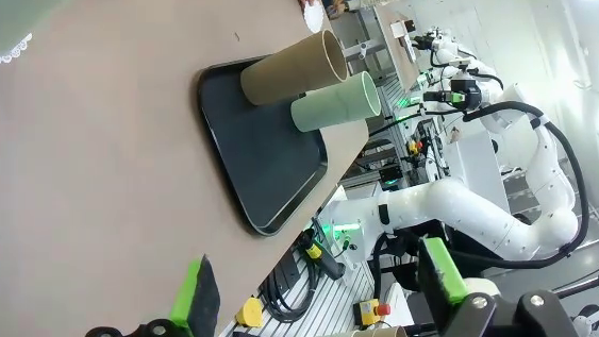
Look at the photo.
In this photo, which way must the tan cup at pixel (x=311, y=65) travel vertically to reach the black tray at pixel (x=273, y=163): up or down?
Down.

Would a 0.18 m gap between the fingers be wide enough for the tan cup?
Yes.

